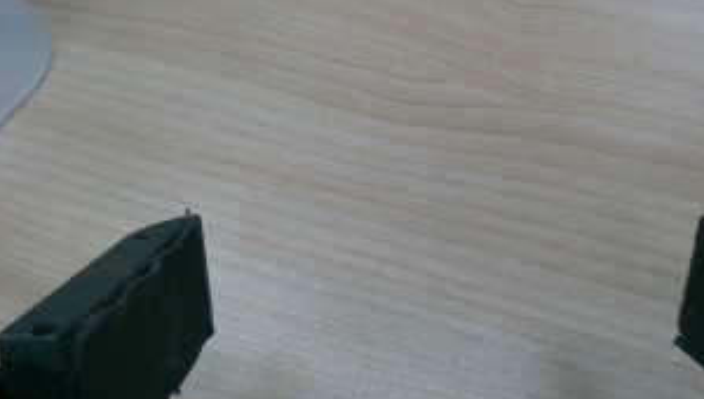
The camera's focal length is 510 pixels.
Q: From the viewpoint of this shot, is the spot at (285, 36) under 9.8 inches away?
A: yes
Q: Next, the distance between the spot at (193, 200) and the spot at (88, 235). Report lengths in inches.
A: 1.1 inches
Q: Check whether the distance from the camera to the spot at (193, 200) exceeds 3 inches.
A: yes
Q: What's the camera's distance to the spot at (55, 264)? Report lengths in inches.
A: 5.2 inches
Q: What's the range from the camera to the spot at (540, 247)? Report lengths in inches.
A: 5.1 inches
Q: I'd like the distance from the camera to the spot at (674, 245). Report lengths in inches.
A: 5.0 inches
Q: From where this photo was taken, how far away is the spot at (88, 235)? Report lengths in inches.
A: 5.4 inches
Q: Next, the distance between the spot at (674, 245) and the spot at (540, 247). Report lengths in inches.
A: 1.4 inches
